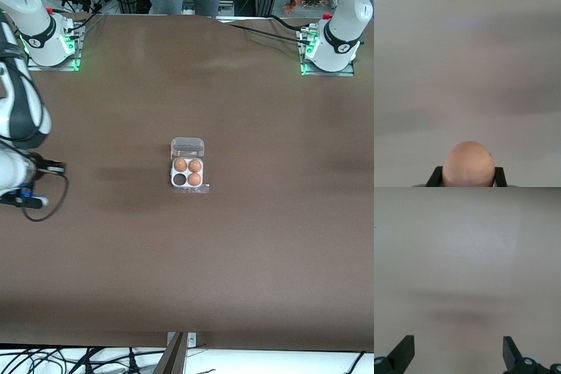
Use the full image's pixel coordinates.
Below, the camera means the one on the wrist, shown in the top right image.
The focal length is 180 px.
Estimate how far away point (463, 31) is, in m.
0.239
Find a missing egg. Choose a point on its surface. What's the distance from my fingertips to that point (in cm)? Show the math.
Where the fingertips would meet: pixel (470, 177), depth ≈ 16.4 cm
Missing egg: pixel (469, 172), depth ≈ 13.3 cm
Ahead = object depth − fingertip depth = 13.3 − 16.4 = -3.1 cm
Right of the fingertips ≈ 0.1 cm
Down from the fingertips ≈ -1.5 cm
Distance = √(ahead² + right² + down²) = √((-3.1)² + 0.1² + (-1.5)²) = 3.4 cm
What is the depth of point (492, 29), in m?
0.238
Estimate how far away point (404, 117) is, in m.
0.311
